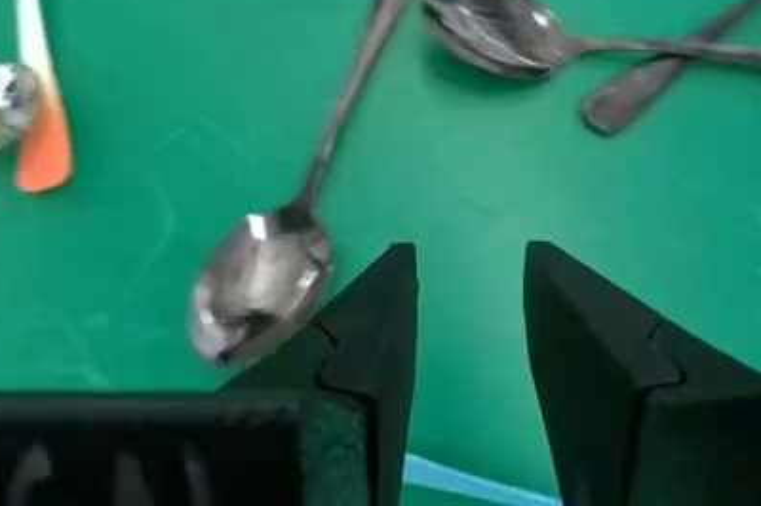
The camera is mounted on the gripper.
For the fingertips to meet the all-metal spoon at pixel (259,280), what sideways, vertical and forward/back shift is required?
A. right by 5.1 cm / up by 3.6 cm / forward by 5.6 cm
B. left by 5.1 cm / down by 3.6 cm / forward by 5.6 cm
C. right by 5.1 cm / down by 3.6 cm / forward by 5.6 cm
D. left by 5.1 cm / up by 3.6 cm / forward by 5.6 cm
B
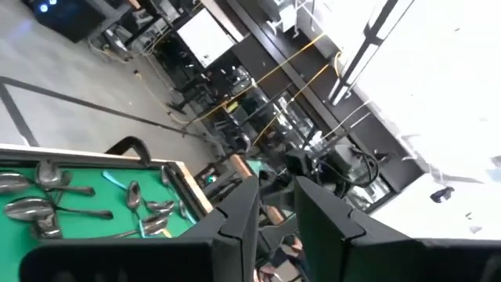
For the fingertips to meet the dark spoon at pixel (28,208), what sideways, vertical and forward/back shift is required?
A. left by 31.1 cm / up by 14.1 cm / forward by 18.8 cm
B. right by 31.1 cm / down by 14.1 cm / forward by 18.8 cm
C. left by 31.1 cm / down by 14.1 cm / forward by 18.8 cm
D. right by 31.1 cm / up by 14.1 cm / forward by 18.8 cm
C
